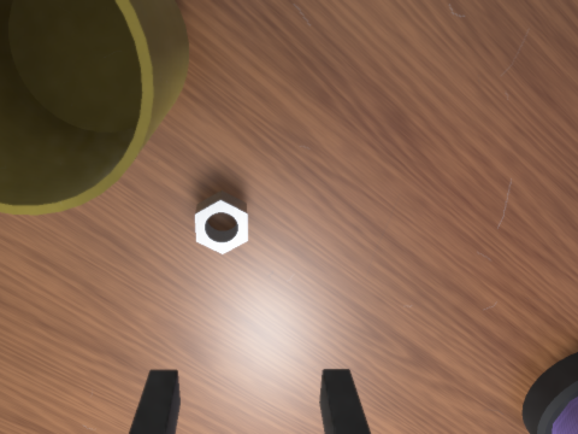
- Please report the distance between the lens and pixel (307, 119).
- 0.224m
- Find the distance between the mug at (23, 93) and the camera.
- 0.196m
- Report the point-to-point distance between pixel (543, 347) and the mug at (23, 93).
- 0.321m
- What distance is there between pixel (334, 281) and the nut at (219, 236)?
- 0.071m
